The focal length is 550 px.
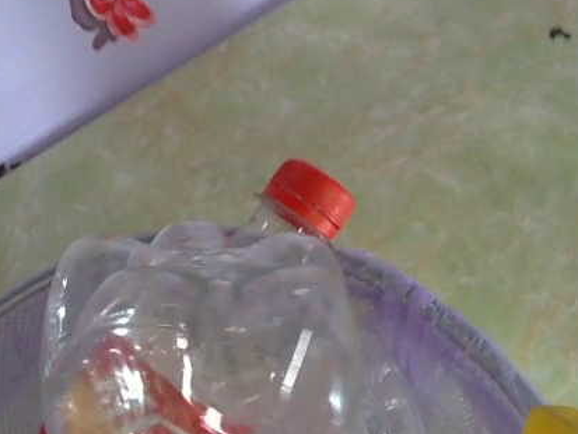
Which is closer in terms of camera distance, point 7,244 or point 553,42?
point 7,244

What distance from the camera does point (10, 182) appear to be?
0.553 meters

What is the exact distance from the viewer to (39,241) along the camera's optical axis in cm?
52.2

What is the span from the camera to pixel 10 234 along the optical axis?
1.730 feet

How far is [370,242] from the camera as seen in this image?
50.7cm

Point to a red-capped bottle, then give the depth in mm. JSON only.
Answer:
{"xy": [308, 199], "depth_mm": 182}

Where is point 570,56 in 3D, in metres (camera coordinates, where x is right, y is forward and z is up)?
(0.285, 0.587, 0.163)

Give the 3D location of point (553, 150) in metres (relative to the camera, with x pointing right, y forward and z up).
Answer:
(0.248, 0.540, 0.062)

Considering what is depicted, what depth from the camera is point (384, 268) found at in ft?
0.660

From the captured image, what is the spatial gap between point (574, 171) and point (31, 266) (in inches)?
20.44

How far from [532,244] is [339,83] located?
24.5 centimetres

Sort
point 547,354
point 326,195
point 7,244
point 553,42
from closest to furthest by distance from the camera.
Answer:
point 326,195 < point 547,354 < point 7,244 < point 553,42

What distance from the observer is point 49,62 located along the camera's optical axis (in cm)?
51.8

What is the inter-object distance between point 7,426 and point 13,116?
1.310ft

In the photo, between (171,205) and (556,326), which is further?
(171,205)

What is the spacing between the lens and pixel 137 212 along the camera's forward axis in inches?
20.90

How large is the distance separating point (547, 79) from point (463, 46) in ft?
0.291

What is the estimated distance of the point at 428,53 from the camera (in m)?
0.597
